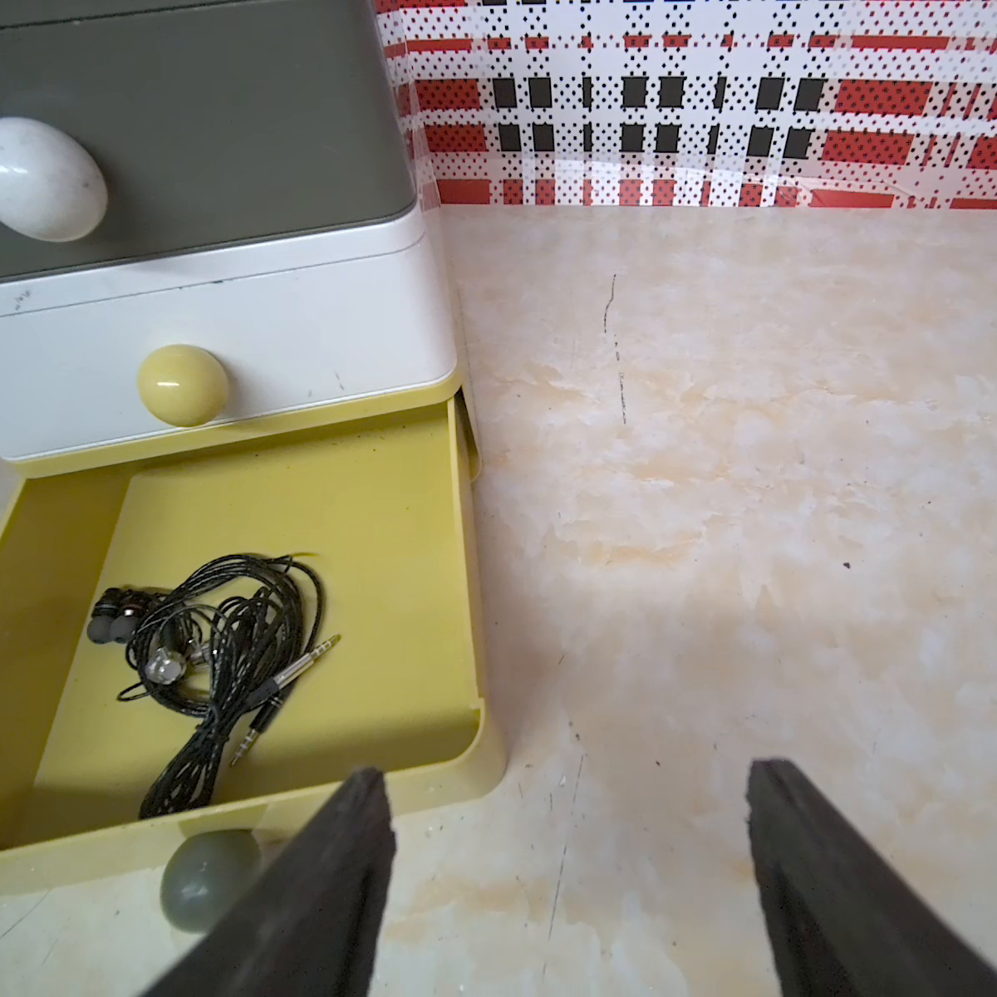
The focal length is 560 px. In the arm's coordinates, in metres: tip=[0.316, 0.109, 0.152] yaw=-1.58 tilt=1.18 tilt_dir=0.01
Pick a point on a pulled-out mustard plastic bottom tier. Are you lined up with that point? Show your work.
Pulled-out mustard plastic bottom tier: at (3, 807)
Spot straight below the gripper: (586, 916)
Gap right in the picture ≈ -0.229 m
Gap up in the picture ≈ 0.030 m
Picture right, in the arm's axes = (cos(yaw), sin(yaw)) = (cos(-1.58), sin(-1.58)) = (-0.009, -1.000)
Picture up, in the arm's axes = (-sin(yaw), cos(yaw)) = (1.000, -0.009)
Move = gap right * picture right + gap up * picture up = -0.229 * (-0.009, -1.000) + 0.030 * (1.000, -0.009) = (0.032, 0.229) m
Target = tip + move = (0.316, 0.109) + (0.032, 0.229) = (0.348, 0.338) m
Distance to move = sqrt(0.032^2 + 0.229^2) = 0.231 m
Lined up (within 0.02 m)? 0.231 >= 0.02, so no
